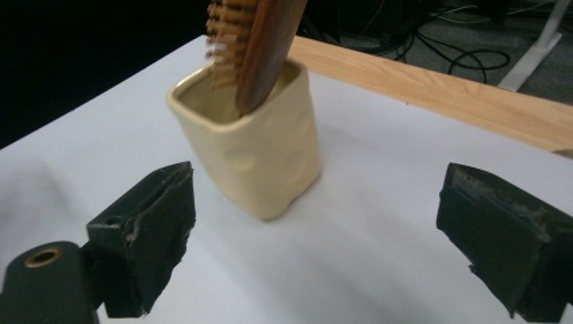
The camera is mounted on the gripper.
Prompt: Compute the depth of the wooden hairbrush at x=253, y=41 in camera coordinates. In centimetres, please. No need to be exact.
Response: It's roughly 14 cm from the lens.

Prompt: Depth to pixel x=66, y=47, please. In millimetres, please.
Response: 959 mm or so.

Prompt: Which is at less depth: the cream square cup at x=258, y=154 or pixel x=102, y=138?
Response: Closer: the cream square cup at x=258, y=154

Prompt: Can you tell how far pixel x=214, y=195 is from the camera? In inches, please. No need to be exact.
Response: That's 11 in.

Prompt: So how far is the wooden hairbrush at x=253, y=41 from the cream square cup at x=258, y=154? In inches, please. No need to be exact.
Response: I get 3 in.

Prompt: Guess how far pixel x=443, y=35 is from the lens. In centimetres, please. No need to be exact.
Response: Estimated at 149 cm.

